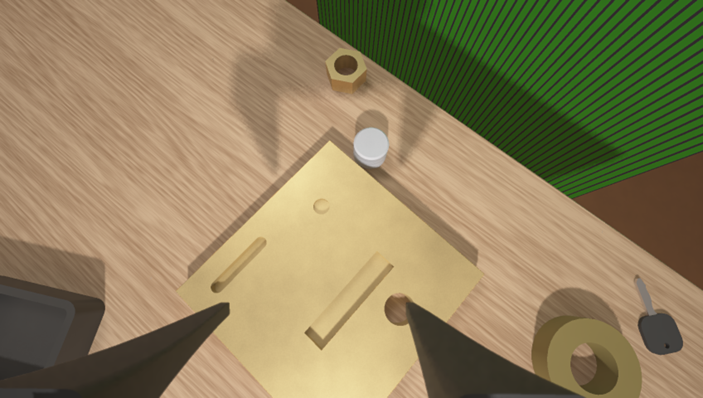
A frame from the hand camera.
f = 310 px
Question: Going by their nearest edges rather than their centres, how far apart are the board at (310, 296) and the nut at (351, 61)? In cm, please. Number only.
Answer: 5.6

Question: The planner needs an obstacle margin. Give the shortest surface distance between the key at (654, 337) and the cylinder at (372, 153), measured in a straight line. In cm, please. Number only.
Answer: 21.6

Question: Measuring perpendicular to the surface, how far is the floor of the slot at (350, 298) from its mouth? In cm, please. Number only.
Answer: 0.6

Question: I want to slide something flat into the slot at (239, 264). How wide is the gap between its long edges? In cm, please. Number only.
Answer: 0.9

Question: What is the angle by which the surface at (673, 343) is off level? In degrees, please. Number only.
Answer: 1

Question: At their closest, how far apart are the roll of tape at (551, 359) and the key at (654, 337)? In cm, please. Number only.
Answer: 2.4

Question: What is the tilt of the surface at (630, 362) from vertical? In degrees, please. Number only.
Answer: 90

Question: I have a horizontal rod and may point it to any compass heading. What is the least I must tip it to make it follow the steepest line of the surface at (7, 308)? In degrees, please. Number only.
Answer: 0

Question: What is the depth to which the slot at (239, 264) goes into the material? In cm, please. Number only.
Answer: 0.7

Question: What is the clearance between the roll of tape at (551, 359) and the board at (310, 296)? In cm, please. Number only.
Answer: 5.9

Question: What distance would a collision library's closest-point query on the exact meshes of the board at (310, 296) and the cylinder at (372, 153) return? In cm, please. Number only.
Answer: 0.5

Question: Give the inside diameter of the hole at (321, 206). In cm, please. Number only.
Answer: 1.2

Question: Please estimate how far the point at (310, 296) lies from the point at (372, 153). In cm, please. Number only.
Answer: 11.6

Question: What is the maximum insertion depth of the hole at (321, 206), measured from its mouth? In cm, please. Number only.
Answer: 0.3

